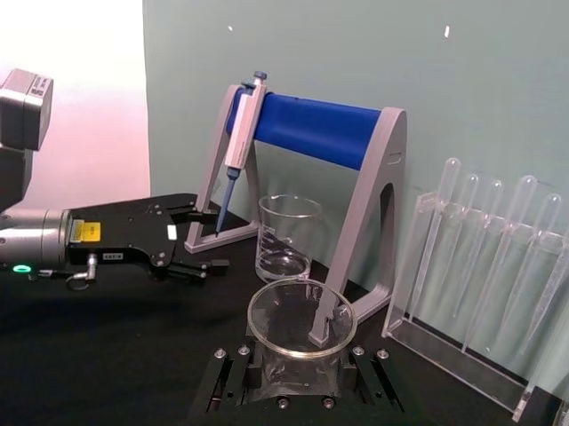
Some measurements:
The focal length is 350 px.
What's the z-distance of the pipette located at (x=241, y=132) from the camera? Reply in plain English.
Answer:
Estimated at 48.7 centimetres.
How far is it from the pipette located at (x=241, y=132) over to pixel (x=377, y=30)? Reply in plain English.
Answer:
My estimate is 22.3 centimetres.
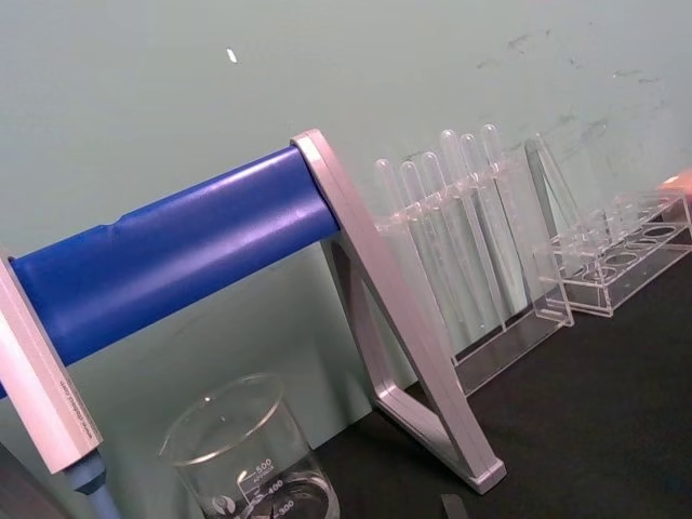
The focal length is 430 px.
What's the z-distance of pixel (x=534, y=489) from the camera? Reply in plain English.
Answer:
Estimated at 34.4 centimetres.
How far is it from pixel (x=647, y=243) over to pixel (x=671, y=351)? Reply in plain English.
Answer:
My estimate is 23.9 centimetres.
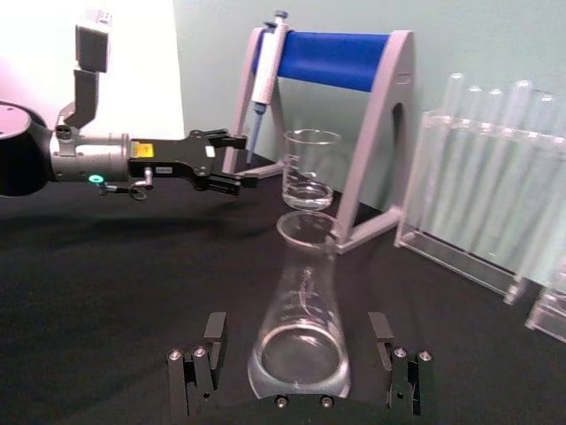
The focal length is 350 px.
What's the z-distance of pixel (x=367, y=293) from the camera? Reply in plain English.
Answer:
Estimated at 39.8 centimetres.
How far is it from pixel (x=148, y=218) over to pixel (x=367, y=293)? Reply in plain English.
Answer:
My estimate is 34.1 centimetres.
